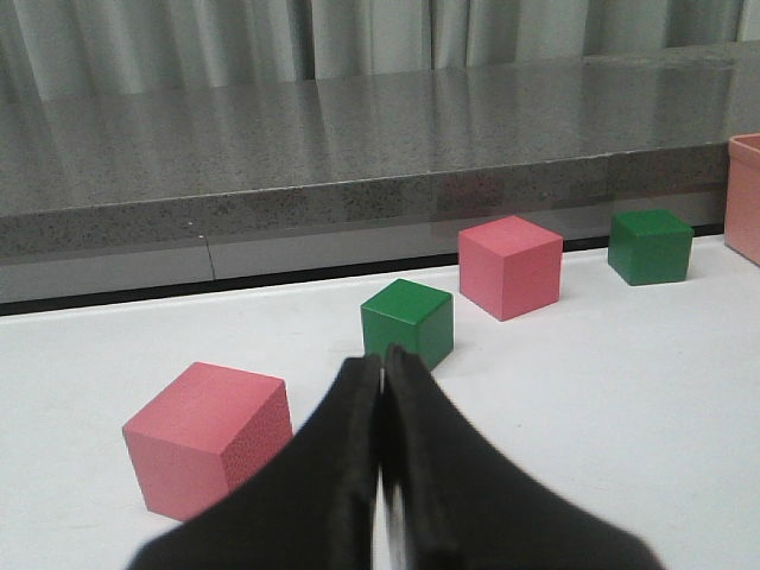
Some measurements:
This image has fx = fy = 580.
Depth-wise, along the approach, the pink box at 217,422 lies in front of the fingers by 156 mm.
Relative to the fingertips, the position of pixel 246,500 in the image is lower.
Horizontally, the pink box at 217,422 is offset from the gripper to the left.
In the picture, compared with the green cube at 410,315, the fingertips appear lower.
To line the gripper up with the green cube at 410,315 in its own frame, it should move 24 mm to the right and 103 mm down.
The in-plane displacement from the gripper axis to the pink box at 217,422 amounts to 80 mm to the left and 110 mm down.
